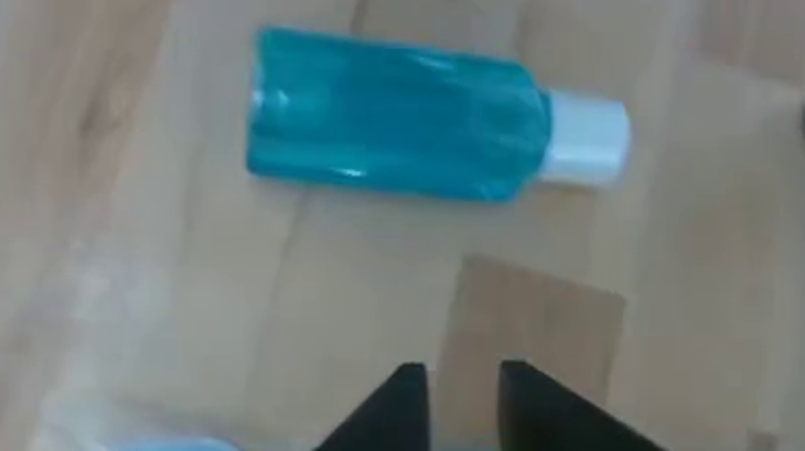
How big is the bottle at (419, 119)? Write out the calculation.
Physical span ≈ 9.0 cm
Opposite edges: (252, 99), (628, 146)
Span in the image = sqrt((628 - 252)^2 + (146 - 99)^2) = 379 px
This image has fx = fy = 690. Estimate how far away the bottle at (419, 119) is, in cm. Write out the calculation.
Depth = focal length * physical span / span in the image = 690 * 9.0 / 379 = 16.4 cm
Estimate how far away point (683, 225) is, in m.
0.191
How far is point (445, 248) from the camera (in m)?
0.178
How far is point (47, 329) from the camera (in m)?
0.159
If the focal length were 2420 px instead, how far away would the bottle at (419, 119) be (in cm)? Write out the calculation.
Depth = focal length * physical span / span in the image = 2420 * 9.0 / 379 = 57.5 cm
